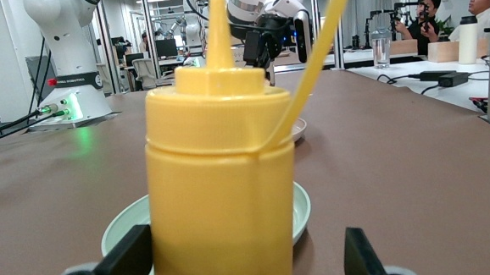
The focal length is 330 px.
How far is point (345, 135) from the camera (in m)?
0.60
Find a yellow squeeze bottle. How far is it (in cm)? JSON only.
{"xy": [221, 189], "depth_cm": 12.0}
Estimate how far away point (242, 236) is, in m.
0.12
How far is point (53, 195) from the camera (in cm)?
47.5
